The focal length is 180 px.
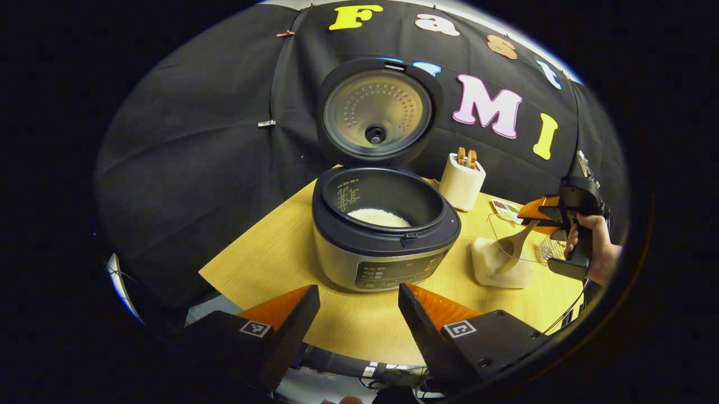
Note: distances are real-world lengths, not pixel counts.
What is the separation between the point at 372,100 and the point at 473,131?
630mm

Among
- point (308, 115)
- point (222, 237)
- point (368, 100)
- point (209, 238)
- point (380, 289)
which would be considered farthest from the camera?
point (308, 115)

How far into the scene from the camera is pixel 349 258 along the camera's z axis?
0.203 metres

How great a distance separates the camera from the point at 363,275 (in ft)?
0.713

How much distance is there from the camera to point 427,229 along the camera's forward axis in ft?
0.738

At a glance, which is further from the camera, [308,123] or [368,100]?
[308,123]

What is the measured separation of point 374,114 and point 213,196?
28.73 inches

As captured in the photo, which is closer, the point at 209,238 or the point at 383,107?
the point at 383,107

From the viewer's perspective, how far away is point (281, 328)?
6.8cm

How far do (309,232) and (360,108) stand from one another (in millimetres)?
326

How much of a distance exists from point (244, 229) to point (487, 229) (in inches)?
42.02

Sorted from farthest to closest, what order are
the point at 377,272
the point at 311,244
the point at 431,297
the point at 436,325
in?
the point at 311,244 > the point at 377,272 > the point at 431,297 > the point at 436,325

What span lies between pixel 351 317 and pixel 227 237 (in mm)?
780

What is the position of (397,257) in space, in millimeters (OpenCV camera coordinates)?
(43, 70, 196)

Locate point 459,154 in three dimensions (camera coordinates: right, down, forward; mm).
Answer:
(334, -195, 519)

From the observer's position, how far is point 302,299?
10.9 centimetres

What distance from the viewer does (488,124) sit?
1.915ft

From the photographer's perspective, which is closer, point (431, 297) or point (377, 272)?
point (431, 297)

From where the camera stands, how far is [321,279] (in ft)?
0.978

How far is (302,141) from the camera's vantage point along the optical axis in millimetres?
835

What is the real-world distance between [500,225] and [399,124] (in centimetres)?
51.4

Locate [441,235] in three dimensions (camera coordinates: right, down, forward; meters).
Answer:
(0.107, 0.047, 0.218)

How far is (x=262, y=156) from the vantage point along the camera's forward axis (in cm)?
80.2
